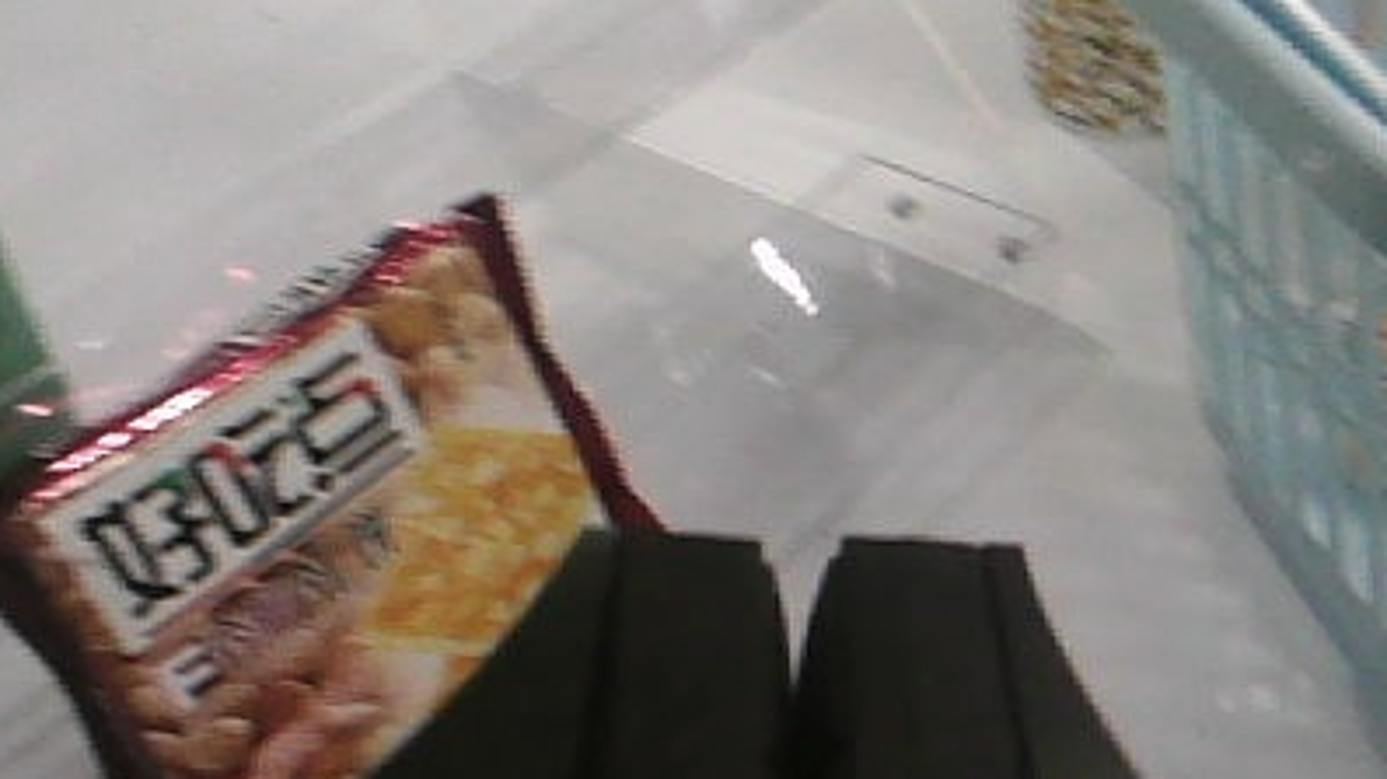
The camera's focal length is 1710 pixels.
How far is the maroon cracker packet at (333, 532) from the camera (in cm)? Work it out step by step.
Actual size ~ 13.1 cm
Edges: (79, 707), (563, 375)
Apparent size = sqrt((563 - 79)**2 + (707 - 375)**2) = 587 px
Depth = focal length * actual size / apparent size = 1710 * 13.1 / 587 = 38.2 cm
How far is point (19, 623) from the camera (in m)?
0.349
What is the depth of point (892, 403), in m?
0.533
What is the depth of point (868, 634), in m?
0.101
